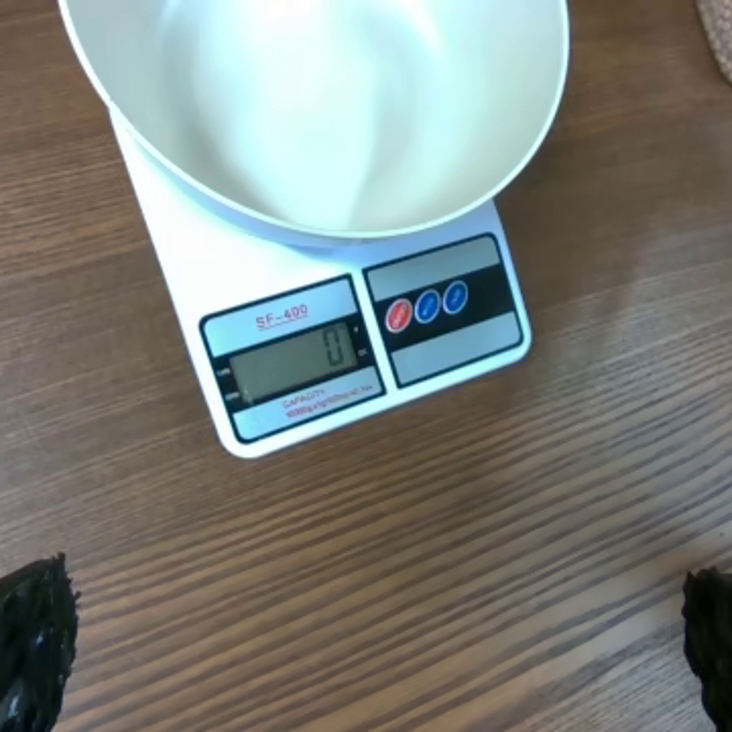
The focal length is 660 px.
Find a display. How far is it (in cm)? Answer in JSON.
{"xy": [301, 358], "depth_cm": 28.2}
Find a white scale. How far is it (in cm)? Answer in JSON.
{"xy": [334, 332], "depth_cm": 28.6}
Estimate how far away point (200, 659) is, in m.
0.275
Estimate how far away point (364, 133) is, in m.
0.280
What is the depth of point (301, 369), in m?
0.282
